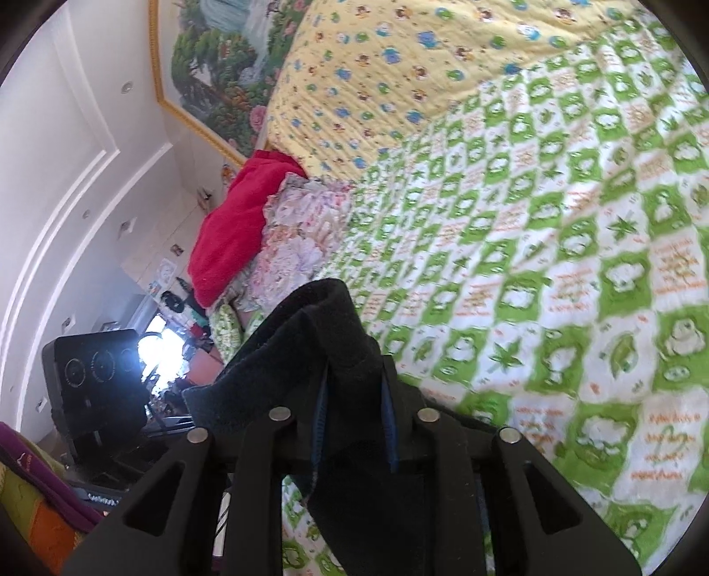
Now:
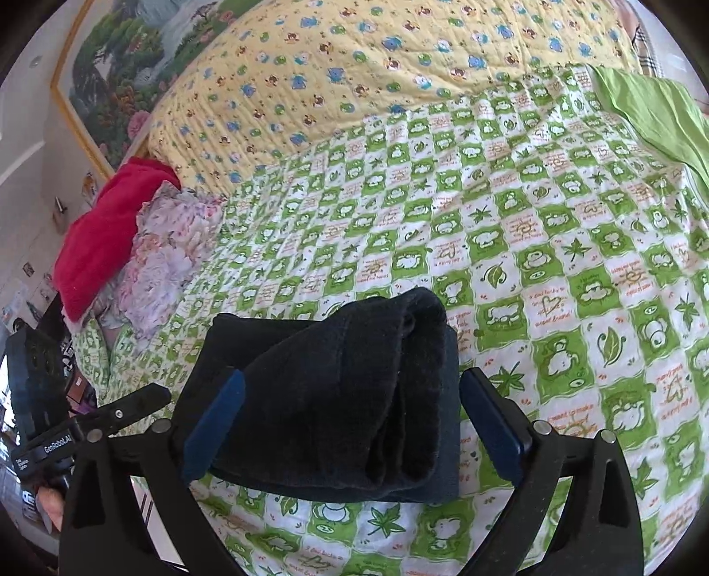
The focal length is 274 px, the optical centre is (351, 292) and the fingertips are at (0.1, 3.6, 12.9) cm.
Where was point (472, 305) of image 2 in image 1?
[574, 399]
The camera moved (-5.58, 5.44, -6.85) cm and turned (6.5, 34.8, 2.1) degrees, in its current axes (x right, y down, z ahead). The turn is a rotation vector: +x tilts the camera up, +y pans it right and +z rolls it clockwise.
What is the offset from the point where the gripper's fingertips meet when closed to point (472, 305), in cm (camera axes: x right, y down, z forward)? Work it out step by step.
Match in image 1: (574, 399)
Lens distortion: too large to triangulate
Estimated depth ≈ 20.5 cm
Right of the camera ≈ 9.7 cm
Down from the camera ≈ 1.1 cm
From the fingertips = (right, down, depth) - fingertips = (9.7, 1.1, 20.5) - (0.1, 3.6, 12.9) = (9.6, -2.5, 7.6) cm
Between the fingers? no
